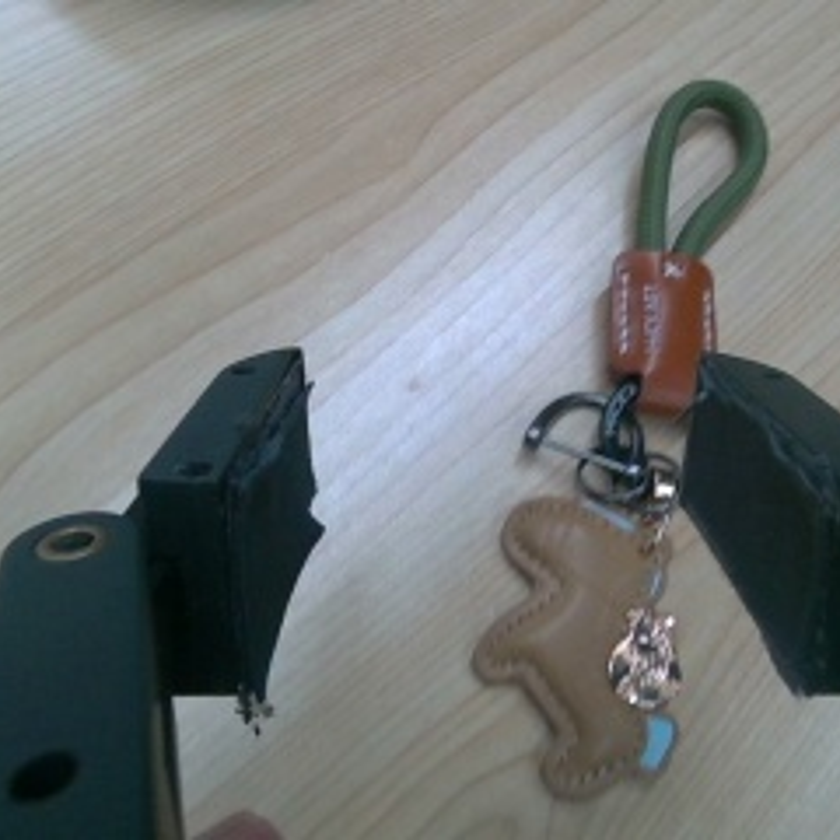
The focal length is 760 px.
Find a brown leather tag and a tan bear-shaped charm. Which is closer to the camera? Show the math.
Brown leather tag: pixel (659, 337), depth ≈ 17.2 cm
Tan bear-shaped charm: pixel (551, 649), depth ≈ 14.9 cm
Comparison: 14.9 < 17.2
Answer: tan bear-shaped charm
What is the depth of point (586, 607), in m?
0.15
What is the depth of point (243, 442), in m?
0.08
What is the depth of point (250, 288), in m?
0.18
